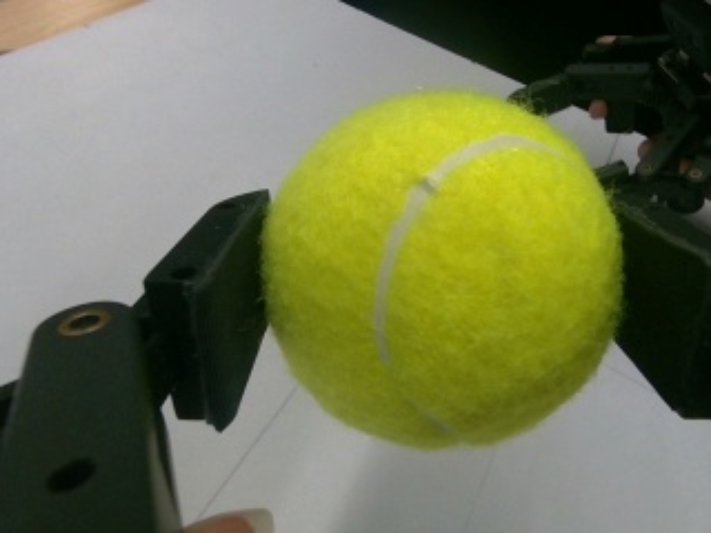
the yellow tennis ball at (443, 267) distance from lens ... 77 millimeters.
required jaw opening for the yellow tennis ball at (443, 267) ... 68 millimeters.
